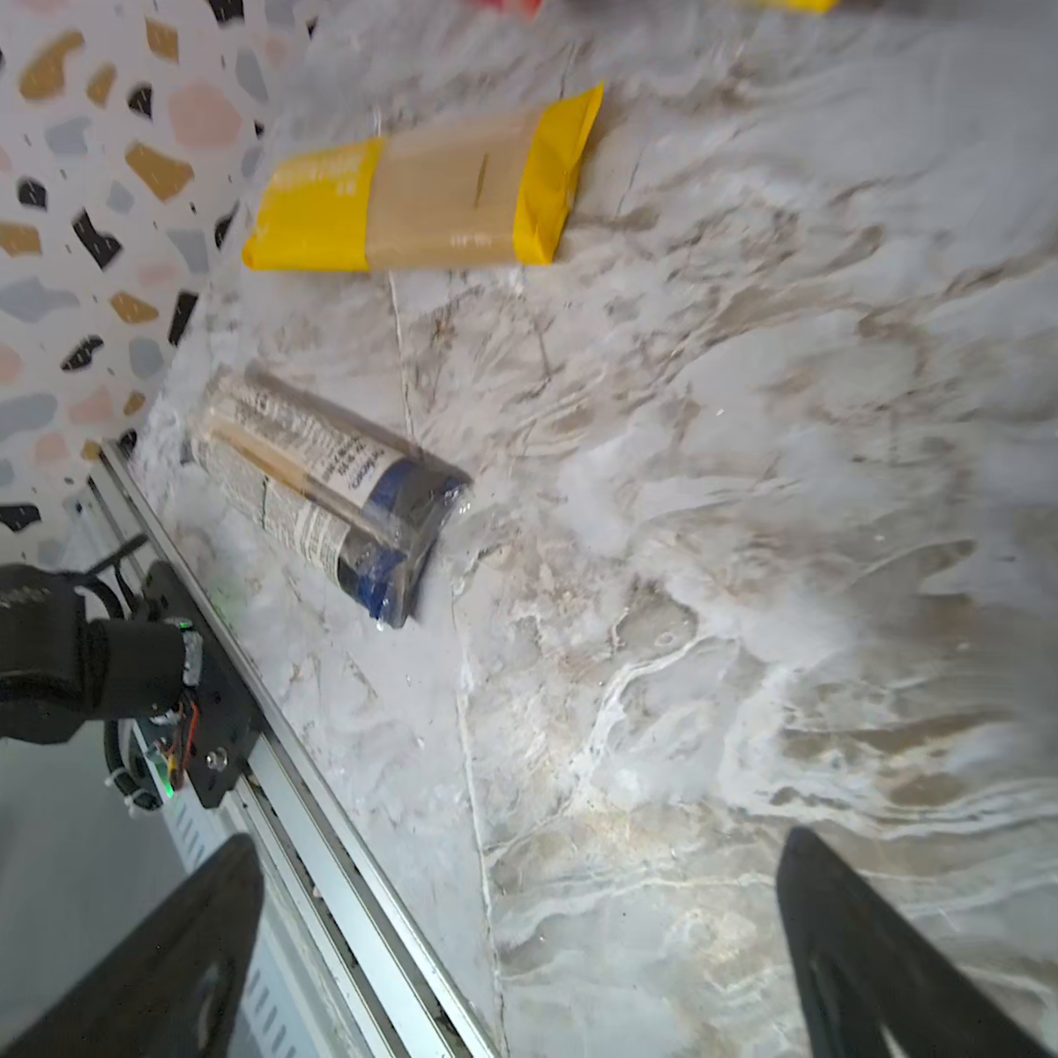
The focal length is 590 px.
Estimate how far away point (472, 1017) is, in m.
0.26
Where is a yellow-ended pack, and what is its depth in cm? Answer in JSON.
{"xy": [459, 192], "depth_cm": 33.1}
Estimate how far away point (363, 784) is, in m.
0.32
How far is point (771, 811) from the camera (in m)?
0.21
